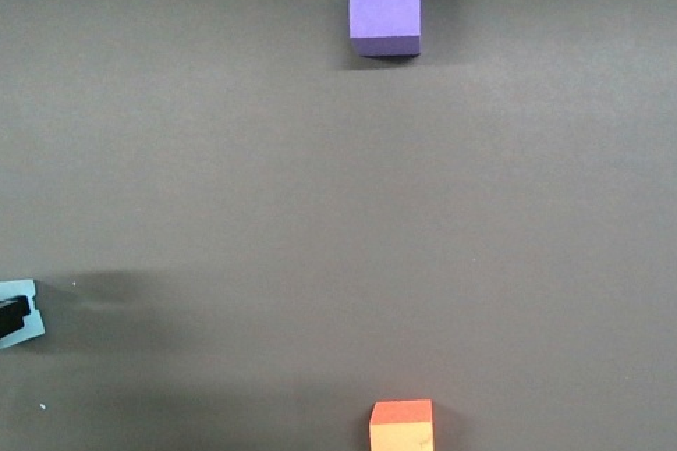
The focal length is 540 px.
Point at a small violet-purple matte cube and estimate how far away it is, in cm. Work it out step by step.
Location: (385, 7)
Opposite edges: (348, 10), (421, 10)
Size in pixels = 421 - 348 = 73 px
True size ≈ 6.3 cm
Depth = focal length × true size / size in pixels = 540 × 6.3 / 73 = 46.6 cm
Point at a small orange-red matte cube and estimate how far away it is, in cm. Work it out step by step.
Location: (404, 441)
Opposite edges: (370, 443), (434, 440)
Size in pixels = √((434 - 370)² + (443 - 440)²) = 64 px
True size ≈ 6.3 cm
Depth = focal length × true size / size in pixels = 540 × 6.3 / 64 = 53.2 cm
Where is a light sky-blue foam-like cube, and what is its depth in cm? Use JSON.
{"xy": [13, 290], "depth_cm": 56.4}
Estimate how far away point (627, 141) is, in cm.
52.6
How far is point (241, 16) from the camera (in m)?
0.529
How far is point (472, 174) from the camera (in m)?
0.541
